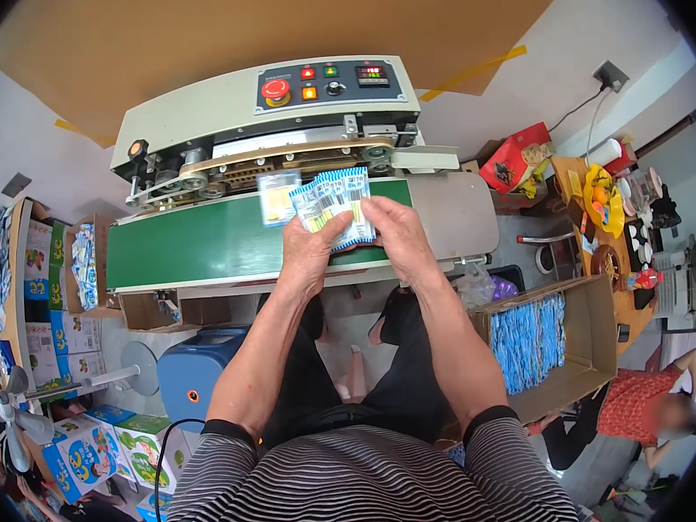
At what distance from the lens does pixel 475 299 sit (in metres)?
0.82

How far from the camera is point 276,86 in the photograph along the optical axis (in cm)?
31.2

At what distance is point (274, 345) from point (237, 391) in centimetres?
8.0

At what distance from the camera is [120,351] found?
913 mm

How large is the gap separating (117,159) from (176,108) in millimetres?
145

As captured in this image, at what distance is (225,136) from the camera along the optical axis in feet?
1.16

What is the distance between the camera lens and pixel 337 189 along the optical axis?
1.149 ft

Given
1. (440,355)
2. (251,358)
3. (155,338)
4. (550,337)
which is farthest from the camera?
(155,338)

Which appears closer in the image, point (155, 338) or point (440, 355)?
point (440, 355)

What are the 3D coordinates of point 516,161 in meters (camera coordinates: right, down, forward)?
(0.657, -0.377, 0.828)

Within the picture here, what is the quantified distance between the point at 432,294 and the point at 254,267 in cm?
28.2

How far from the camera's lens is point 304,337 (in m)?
0.56

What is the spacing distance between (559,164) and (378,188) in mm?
691

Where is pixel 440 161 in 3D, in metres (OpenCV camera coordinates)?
(0.160, -0.169, 0.416)

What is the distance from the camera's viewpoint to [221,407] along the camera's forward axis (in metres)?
0.28

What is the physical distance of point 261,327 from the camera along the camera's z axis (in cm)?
31.2

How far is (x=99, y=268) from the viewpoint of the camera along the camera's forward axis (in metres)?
0.65

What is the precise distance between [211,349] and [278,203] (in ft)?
1.66

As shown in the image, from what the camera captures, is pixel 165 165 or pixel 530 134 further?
pixel 530 134

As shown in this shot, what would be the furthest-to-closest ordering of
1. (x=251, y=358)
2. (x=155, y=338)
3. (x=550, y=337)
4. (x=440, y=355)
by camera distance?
1. (x=155, y=338)
2. (x=550, y=337)
3. (x=440, y=355)
4. (x=251, y=358)

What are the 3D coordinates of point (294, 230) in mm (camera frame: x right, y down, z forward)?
(-69, -39, 339)

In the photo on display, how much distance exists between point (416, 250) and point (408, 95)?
0.25 metres

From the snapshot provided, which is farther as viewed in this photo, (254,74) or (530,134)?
(530,134)
